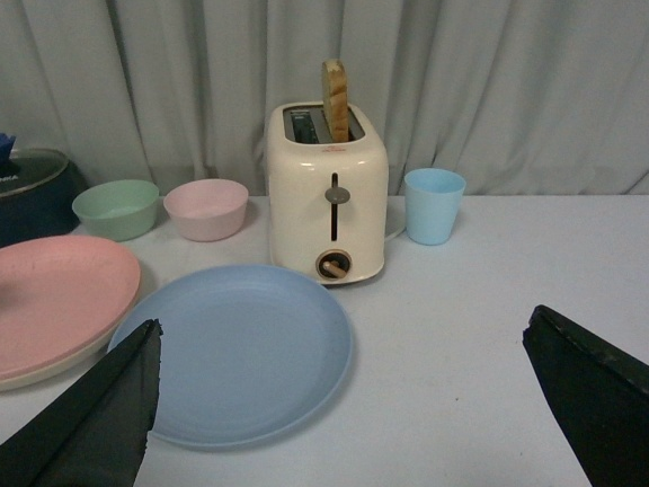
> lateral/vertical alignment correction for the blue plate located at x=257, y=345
Left: 0.041 m, down: 0.254 m
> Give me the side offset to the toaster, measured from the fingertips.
Right: 0.028 m
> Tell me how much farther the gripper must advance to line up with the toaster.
Roughly 0.329 m
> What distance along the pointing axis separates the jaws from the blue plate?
Roughly 0.243 m
